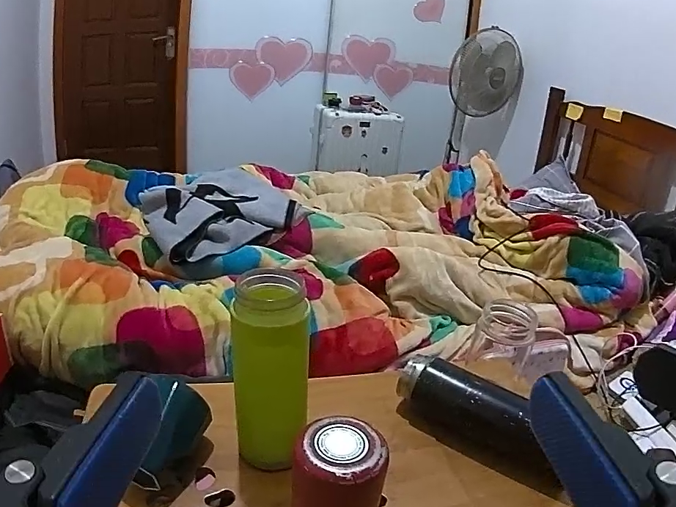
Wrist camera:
Input: Which way, right or left, is the correct direction to pan the camera to centre the black flask? Return JSON.
Output: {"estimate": "right"}
Input: If a gradient fades the image to black at its top edge, which of the green bottle at (271, 370) or the red cup at (339, 489) would be dimmed more? Return JSON.
Output: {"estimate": "the green bottle"}
Input: If a scanner swept across the photo starting from its right edge, which would it reach first, the black flask or the green bottle at (271, 370)? Return JSON.
Output: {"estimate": "the black flask"}
Input: If the red cup at (339, 489) were moved to exactly where the black flask is, would it look bigger in the photo? Return JSON.
Output: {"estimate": "no"}
Input: Would turning the camera left swing it toward or away from the dark teal cup at (177, 423)? Return JSON.
Output: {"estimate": "toward"}
Input: Leaving out the nearer of the red cup at (339, 489) and the black flask to the camera, is the black flask the one left? Return JSON.
Output: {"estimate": "yes"}
